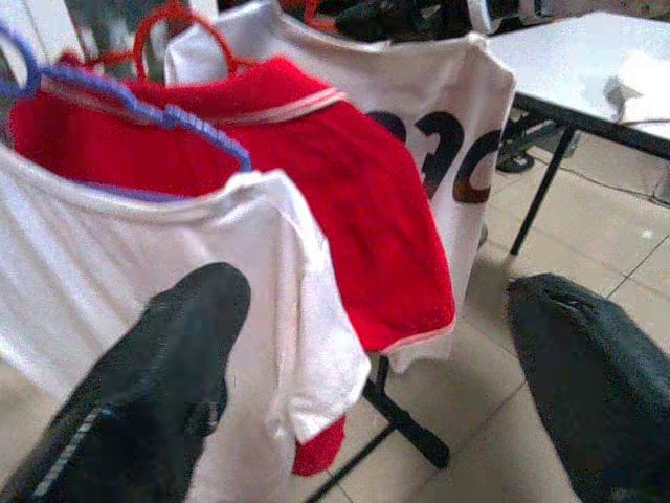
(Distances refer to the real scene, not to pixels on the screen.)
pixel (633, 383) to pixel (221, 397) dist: 0.070 metres
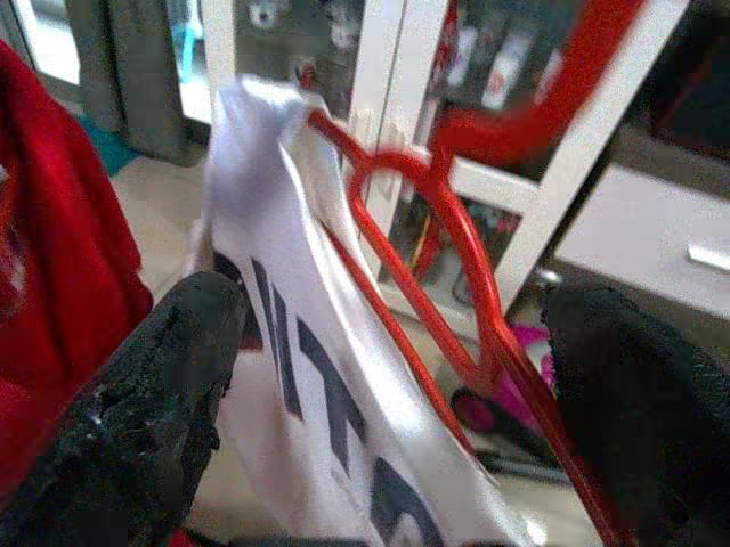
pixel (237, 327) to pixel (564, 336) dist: 0.066 metres
